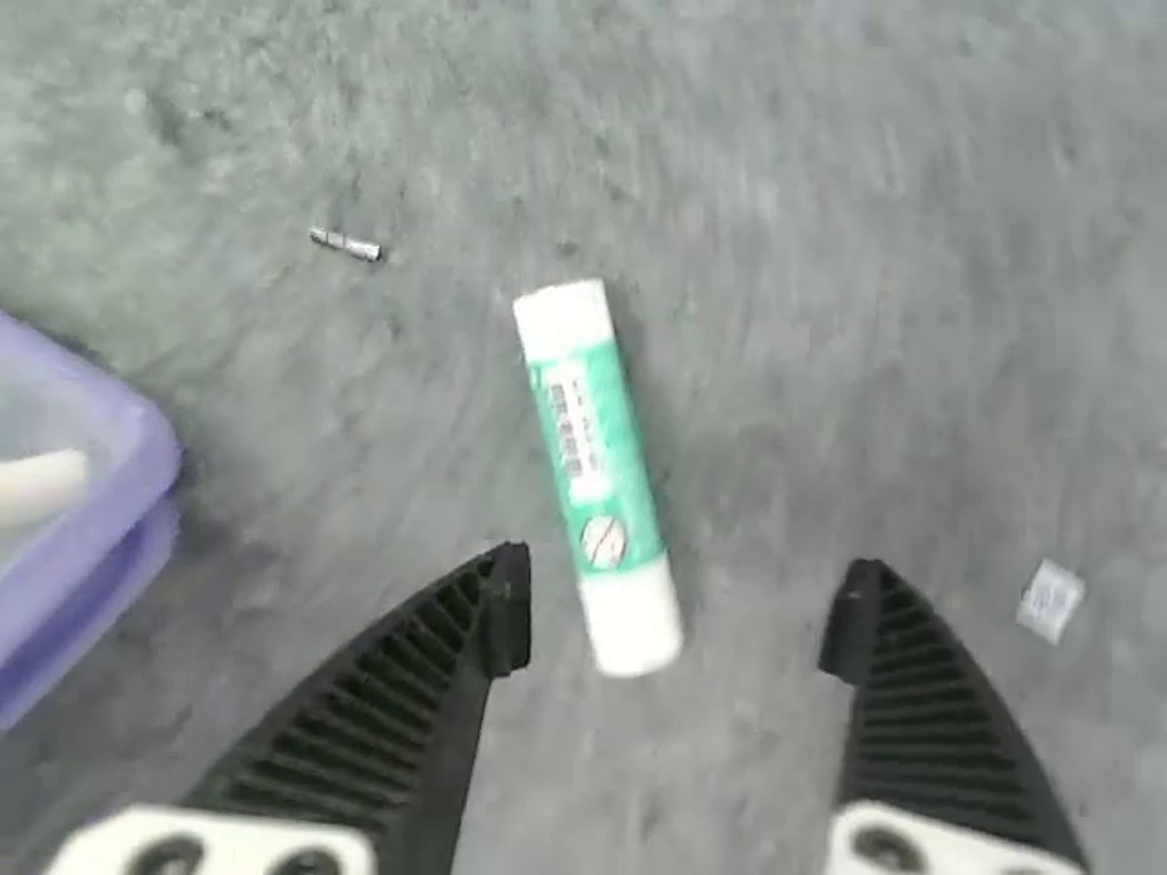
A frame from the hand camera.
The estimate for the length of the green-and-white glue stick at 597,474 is 92 mm.
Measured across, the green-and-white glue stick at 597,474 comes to 21 mm.
